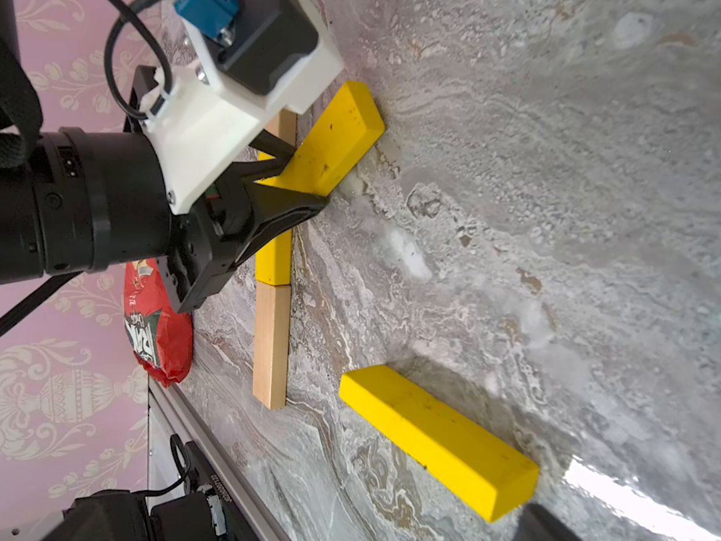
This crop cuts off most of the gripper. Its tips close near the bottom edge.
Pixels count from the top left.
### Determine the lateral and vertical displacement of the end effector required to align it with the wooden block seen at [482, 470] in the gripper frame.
Right 6.6 cm / down 4.0 cm.

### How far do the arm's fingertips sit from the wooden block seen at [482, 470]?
About 9.3 cm.

